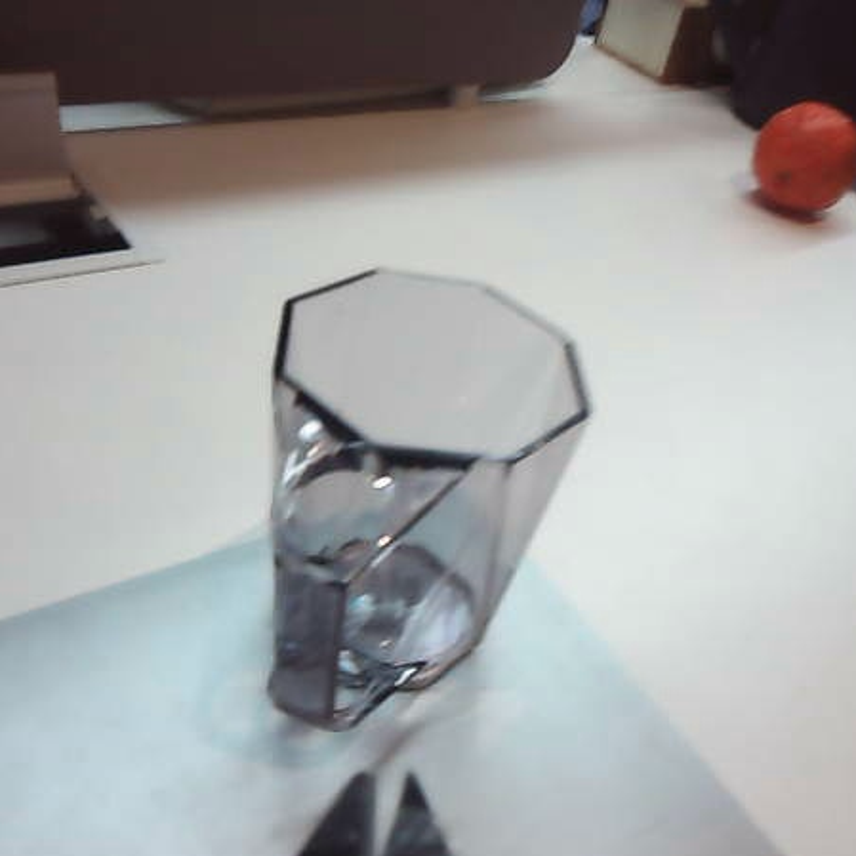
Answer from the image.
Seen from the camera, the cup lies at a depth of 19 centimetres.
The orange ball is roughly 8 centimetres across.
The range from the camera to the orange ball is 62 centimetres.
